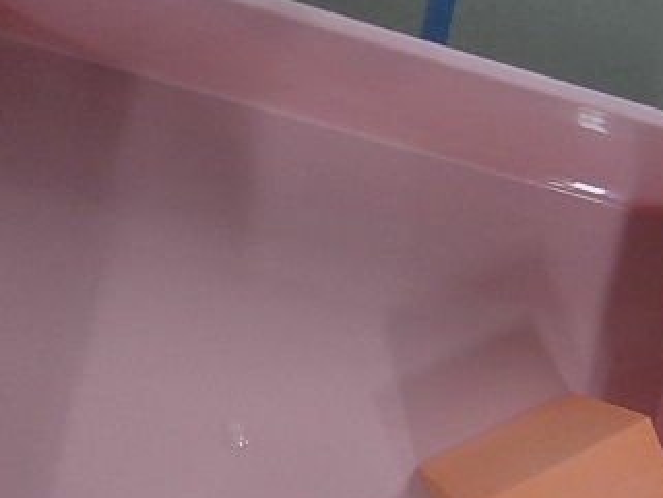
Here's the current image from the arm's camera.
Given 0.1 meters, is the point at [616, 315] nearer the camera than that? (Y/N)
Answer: N
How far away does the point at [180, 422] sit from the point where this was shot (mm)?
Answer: about 331 millimeters
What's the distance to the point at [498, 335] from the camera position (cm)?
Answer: about 34.5 centimeters
